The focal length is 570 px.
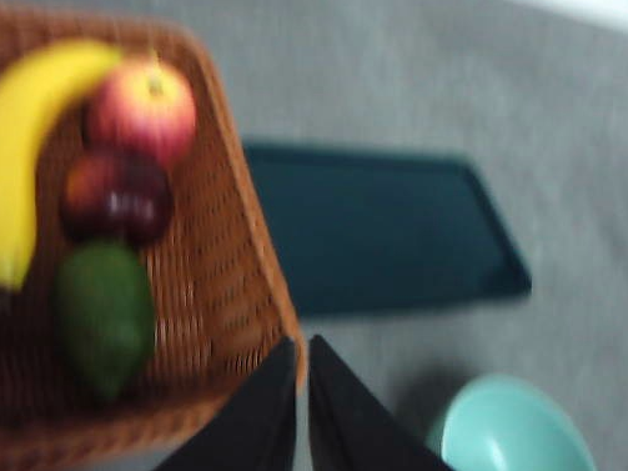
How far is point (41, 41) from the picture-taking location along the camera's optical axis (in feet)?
1.213

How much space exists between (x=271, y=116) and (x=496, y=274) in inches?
9.70

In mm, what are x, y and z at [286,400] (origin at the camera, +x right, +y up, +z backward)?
(-5, -28, -98)

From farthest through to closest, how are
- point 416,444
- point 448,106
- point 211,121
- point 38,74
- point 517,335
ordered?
point 448,106
point 517,335
point 211,121
point 38,74
point 416,444

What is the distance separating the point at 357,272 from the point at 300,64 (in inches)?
9.12

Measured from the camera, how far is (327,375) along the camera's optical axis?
0.102 meters

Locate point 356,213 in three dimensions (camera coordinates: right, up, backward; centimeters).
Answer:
(3.6, 1.9, -48.2)

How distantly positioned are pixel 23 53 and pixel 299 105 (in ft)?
0.768

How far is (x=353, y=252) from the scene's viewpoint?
0.457 metres

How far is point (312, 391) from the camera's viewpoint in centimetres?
10.7

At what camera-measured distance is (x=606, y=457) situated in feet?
1.535

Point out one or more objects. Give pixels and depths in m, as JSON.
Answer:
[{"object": "brown wicker basket", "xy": [229, 218], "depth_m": 0.368}, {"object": "avocado", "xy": [104, 314], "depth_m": 0.287}, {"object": "dark maroon fruit", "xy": [116, 198], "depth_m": 0.322}, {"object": "teal bowl", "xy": [518, 447], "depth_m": 0.410}, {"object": "yellow banana", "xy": [10, 155], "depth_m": 0.317}]

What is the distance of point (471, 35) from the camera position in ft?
2.431

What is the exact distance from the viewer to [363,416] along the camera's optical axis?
0.088 meters

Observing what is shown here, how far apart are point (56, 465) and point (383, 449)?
21.9 centimetres

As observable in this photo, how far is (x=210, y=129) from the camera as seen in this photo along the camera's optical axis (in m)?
0.391

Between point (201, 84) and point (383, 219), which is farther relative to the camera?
point (383, 219)

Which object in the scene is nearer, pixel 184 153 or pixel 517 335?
pixel 184 153
